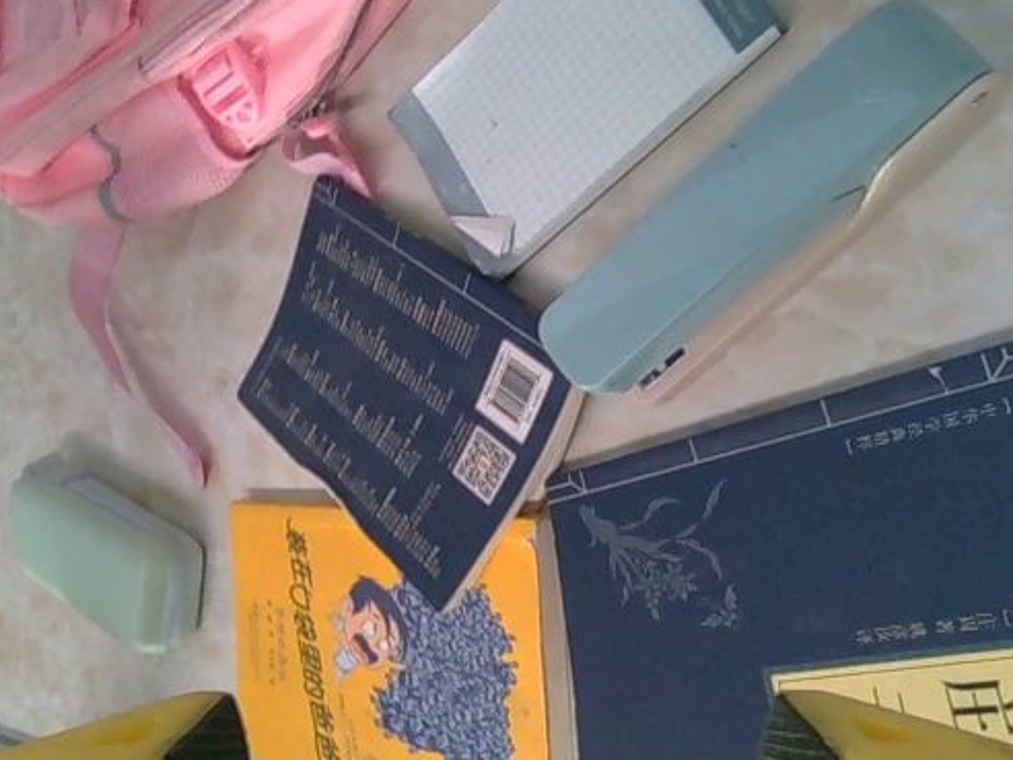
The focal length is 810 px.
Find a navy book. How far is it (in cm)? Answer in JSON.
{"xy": [379, 377], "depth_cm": 38.4}
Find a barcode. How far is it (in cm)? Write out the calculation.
Location: (515, 388)
Endpoints: (498, 427), (529, 355)
Size in pixels = sqrt((529 - 498)^2 + (427 - 355)^2) = 78 px
True size: about 3.3 cm
Distance from the camera = focal length * true size / size in pixels = 810 * 3.3 / 78 = 34.3 cm
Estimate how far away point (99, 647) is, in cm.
57.8
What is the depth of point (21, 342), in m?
0.62
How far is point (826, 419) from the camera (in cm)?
27.2
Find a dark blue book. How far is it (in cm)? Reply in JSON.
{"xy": [810, 563], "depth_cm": 26.9}
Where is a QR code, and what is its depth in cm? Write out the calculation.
Location: (482, 466)
Endpoints: (469, 489), (497, 441)
Size in pixels = sqrt((497 - 469)^2 + (489 - 441)^2) = 56 px
True size: about 2.4 cm
Distance from the camera = focal length * true size / size in pixels = 810 * 2.4 / 56 = 34.7 cm
